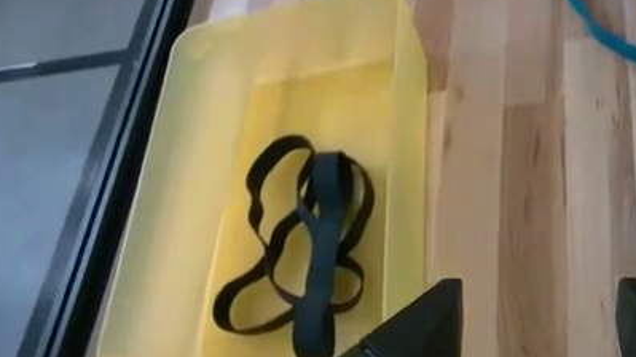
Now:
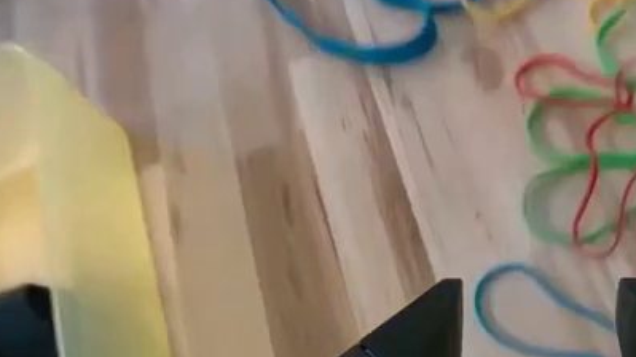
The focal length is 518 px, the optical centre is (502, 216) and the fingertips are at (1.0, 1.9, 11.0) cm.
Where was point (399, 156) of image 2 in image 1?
out of view
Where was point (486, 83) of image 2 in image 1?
out of view
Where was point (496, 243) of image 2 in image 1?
out of view
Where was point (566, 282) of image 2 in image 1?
out of view
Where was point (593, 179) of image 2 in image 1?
out of view
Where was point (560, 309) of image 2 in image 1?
out of view
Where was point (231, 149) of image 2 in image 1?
[503, 96]
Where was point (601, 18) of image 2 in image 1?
out of view
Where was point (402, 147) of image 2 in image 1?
out of view
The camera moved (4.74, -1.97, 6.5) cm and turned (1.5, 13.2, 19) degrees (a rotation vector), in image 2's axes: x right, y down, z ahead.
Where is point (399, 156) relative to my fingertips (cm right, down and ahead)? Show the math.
In image 1: out of view, so can't triangulate
Depth ≈ 28.0 cm
Right of the camera = (x - centre x) × depth / focal length = (399 - 502) × 28.0 / 518 = -5.6 cm
Down from the camera = (y - centre y) × depth / focal length = (156 - 216) × 28.0 / 518 = -3.2 cm
Offset = (right, down, depth) - fingertips = (-5.6, -3.2, 28.0) - (1.0, 1.9, 11.0) = (-6.6, -5.1, 17.0) cm
Would the fingertips close on that exact spot? no
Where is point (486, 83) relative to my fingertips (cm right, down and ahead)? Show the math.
In image 1: out of view, so can't triangulate
Depth ≈ 28.7 cm
Right of the camera = (x - centre x) × depth / focal length = (486 - 502) × 28.7 / 518 = -0.9 cm
Down from the camera = (y - centre y) × depth / focal length = (83 - 216) × 28.7 / 518 = -7.4 cm
Offset = (right, down, depth) - fingertips = (-0.9, -7.4, 28.7) - (1.0, 1.9, 11.0) = (-1.9, -9.3, 17.7) cm
Would the fingertips close on that exact spot? no
